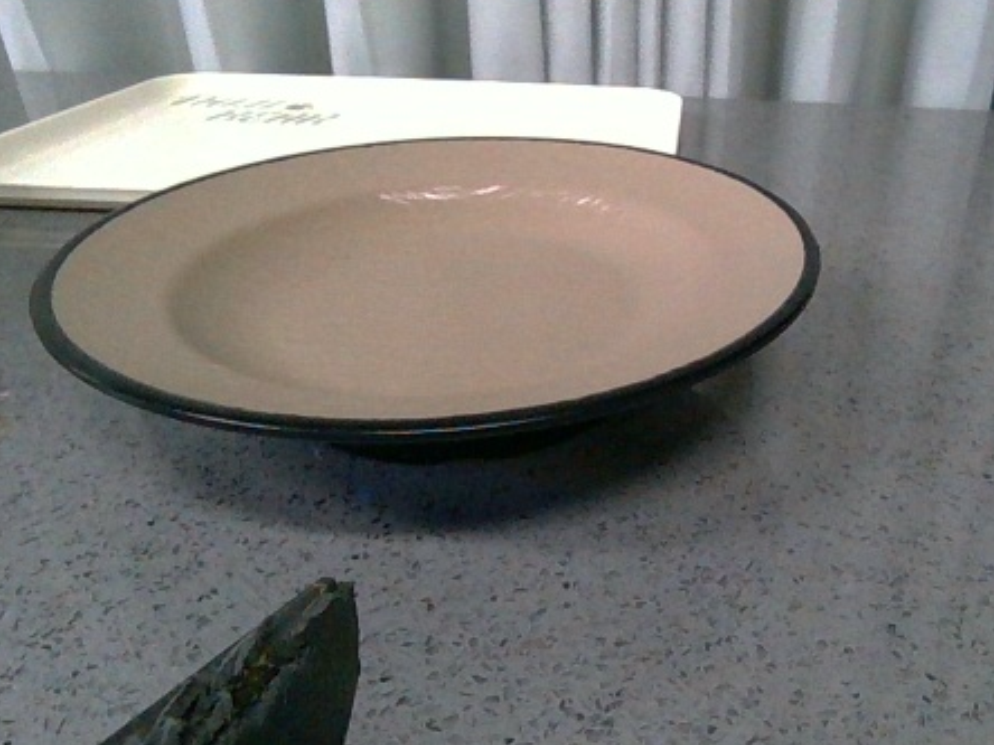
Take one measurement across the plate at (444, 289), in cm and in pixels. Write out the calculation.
True size ~ 20.0 cm
Edges: (32, 308), (815, 276)
Size in the image = sqrt((815 - 32)**2 + (308 - 276)**2) = 784 px
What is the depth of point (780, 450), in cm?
26.1
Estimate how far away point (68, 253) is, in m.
0.250
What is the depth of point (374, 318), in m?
0.291
